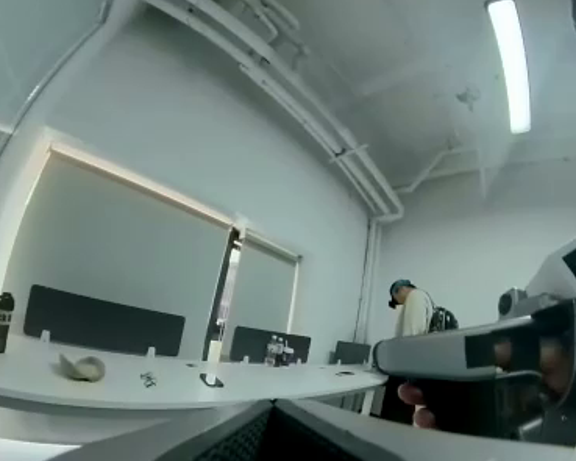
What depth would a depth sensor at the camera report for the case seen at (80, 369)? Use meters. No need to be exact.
0.5
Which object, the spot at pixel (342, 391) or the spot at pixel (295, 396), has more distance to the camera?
spot at pixel (342, 391)
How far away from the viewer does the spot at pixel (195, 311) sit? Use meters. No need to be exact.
1.4
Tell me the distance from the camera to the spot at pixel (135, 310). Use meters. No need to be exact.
1.0
